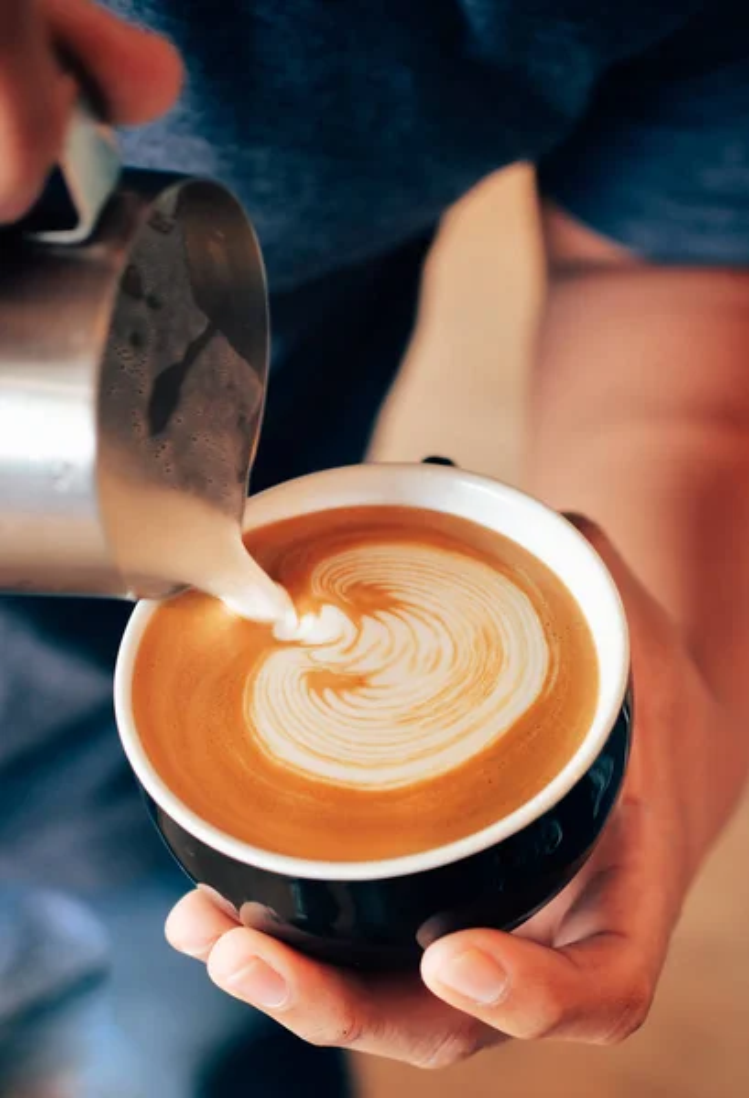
Q1. Depth order question: does the espresso coffee come after the black ceramic cup at <456, 868> going away from the camera?
A1. yep

Q2. As seen in the photo, which lies farther from the camera: pixel <44, 694> or the white cup rim?
A2. pixel <44, 694>

Q3. How far does pixel <90, 641> lie from the point of view of this shot?
A3. 45.3 cm

Q4. Calculate the distance from the black ceramic cup at <456, 868> to the white cup rim at <433, 855>.
A4. 0.5 cm

Q5. What distance separates pixel <345, 674> from the camera?
A5. 35.0 cm

Q6. how far is it pixel <44, 694> to the espresso coffee at <370, 688>
A6. 13.3 cm

